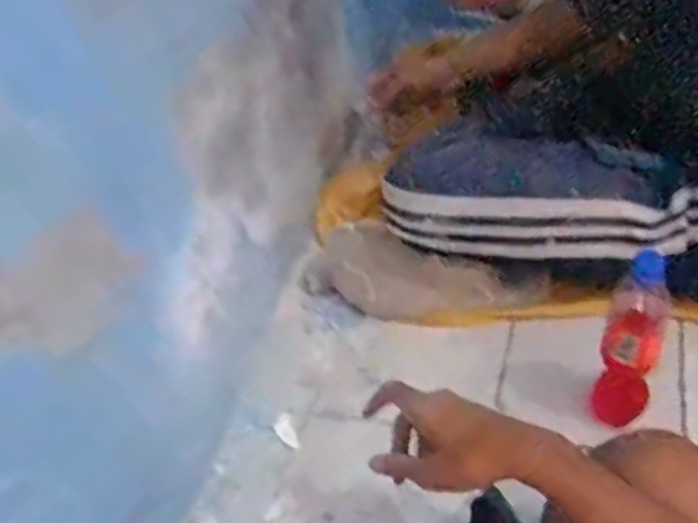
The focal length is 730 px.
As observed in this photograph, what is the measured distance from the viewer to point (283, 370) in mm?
847

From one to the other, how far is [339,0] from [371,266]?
37.9 cm

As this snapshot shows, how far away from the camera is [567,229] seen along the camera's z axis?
2.491 ft

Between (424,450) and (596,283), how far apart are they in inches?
13.61

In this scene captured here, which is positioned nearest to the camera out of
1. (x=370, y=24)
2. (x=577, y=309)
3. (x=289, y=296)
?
(x=577, y=309)

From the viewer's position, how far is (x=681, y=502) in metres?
0.48

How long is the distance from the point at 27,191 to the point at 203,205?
0.774ft

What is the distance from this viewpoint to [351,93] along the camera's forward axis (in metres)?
1.08

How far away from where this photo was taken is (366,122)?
1.08 meters

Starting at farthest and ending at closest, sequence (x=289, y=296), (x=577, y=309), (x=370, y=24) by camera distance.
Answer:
1. (x=370, y=24)
2. (x=289, y=296)
3. (x=577, y=309)

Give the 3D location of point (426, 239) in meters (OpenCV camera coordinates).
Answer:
(0.086, -0.023, 0.789)

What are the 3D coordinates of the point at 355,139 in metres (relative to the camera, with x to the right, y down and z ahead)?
(0.017, -0.176, 1.107)

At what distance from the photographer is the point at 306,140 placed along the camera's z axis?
0.95 metres

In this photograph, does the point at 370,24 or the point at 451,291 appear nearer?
the point at 451,291

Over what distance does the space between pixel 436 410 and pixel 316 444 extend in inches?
10.21

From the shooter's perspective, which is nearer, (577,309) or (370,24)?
(577,309)

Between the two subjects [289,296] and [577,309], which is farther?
[289,296]

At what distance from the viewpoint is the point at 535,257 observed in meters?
0.78

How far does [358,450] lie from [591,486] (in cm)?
30.8

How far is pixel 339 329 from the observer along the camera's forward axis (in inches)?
34.76

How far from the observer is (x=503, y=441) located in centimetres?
52.9

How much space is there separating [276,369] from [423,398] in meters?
0.33

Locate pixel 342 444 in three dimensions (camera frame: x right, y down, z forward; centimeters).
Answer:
(-0.3, 19.2, 76.7)
